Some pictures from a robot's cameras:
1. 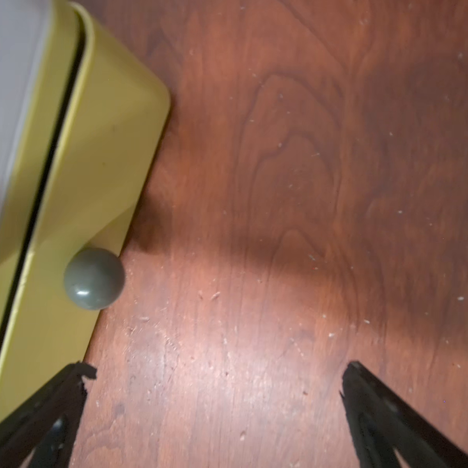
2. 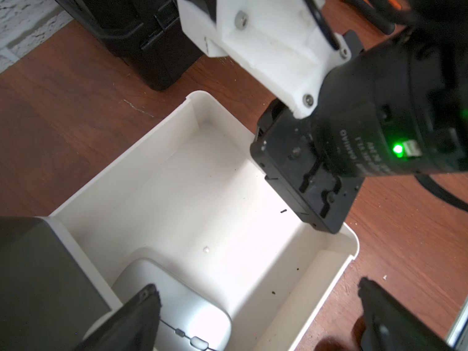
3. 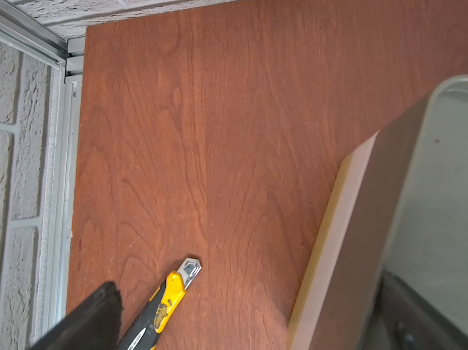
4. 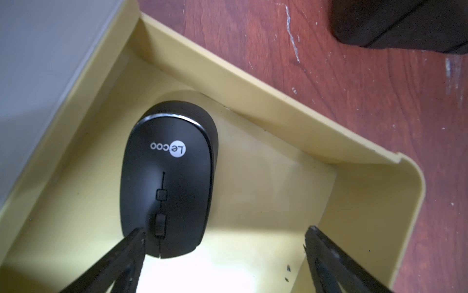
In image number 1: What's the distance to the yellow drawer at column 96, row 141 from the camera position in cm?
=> 11
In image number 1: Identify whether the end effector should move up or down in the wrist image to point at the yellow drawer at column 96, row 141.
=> up
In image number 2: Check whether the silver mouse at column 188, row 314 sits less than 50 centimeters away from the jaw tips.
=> yep
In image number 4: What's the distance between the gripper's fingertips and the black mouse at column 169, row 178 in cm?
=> 5
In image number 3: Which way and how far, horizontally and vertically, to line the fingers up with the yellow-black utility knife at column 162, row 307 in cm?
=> left by 10, down by 21
